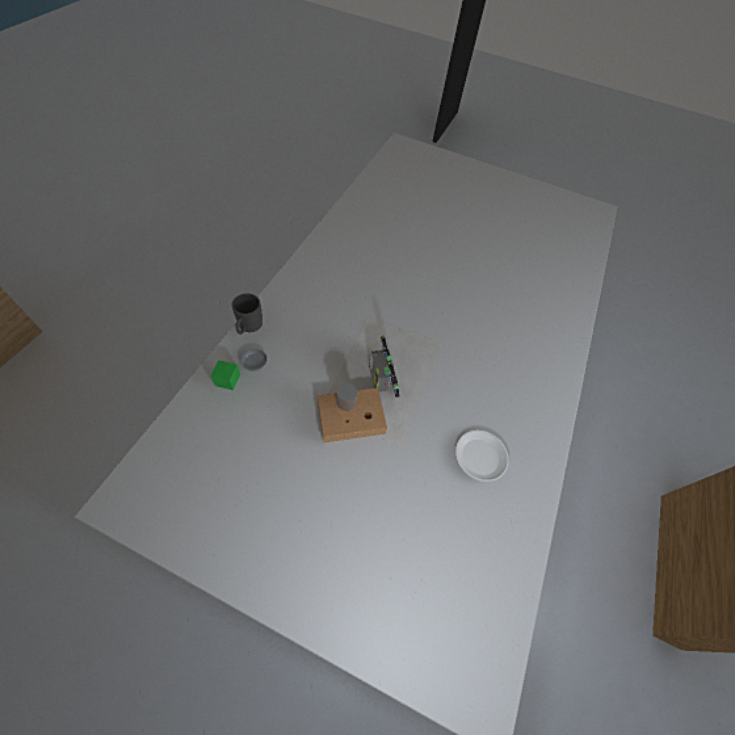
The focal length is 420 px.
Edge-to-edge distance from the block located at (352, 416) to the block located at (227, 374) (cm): 22.0
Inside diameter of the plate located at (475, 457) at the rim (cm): 12.4
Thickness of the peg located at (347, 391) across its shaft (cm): 4.8
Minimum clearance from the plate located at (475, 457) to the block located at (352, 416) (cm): 17.7
